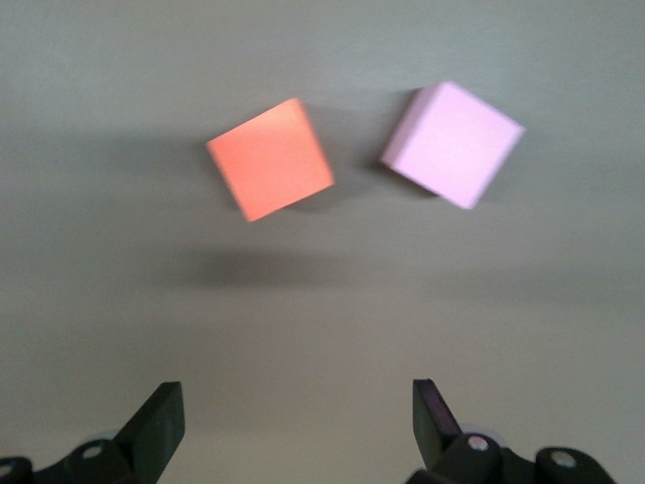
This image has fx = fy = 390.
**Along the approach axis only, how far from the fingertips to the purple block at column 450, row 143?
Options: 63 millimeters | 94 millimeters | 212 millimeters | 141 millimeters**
94 millimeters

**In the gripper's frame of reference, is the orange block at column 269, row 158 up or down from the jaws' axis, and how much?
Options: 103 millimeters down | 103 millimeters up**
103 millimeters up

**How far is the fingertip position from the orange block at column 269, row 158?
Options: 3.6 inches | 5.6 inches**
5.6 inches

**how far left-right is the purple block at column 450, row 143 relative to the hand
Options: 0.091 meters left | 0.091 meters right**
0.091 meters right

